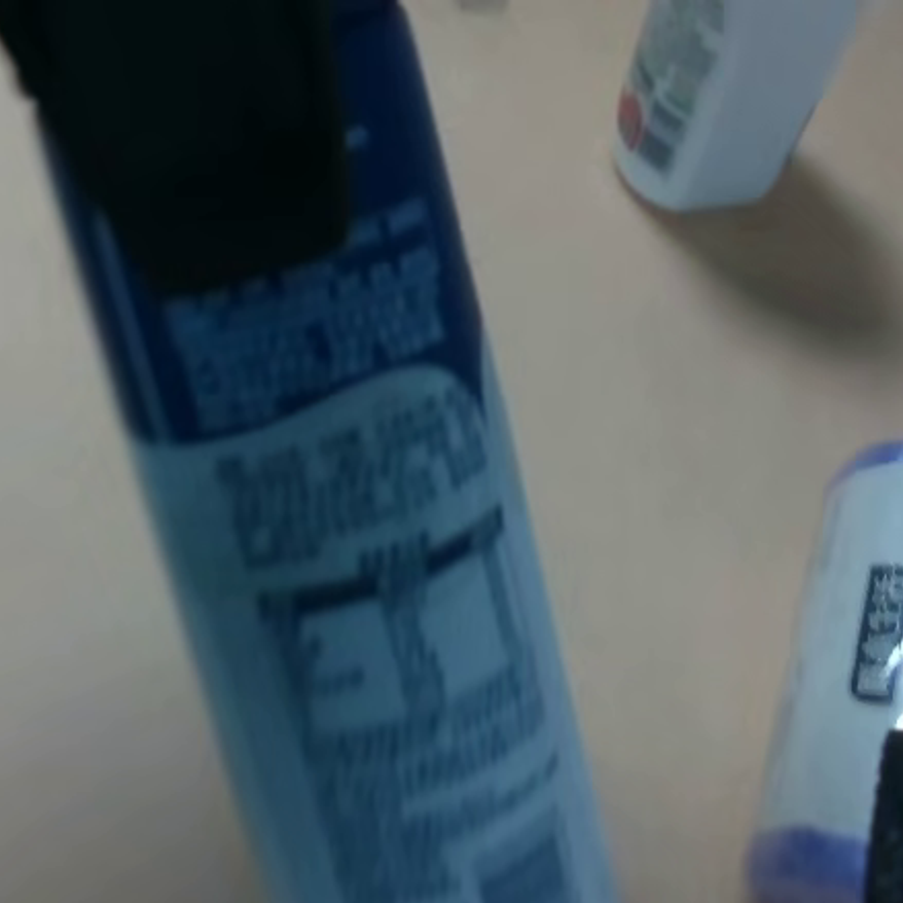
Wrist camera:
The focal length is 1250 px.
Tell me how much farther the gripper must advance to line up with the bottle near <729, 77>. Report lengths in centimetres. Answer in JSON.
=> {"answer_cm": 27.4}
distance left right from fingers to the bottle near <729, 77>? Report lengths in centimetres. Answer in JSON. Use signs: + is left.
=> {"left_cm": -11.8}
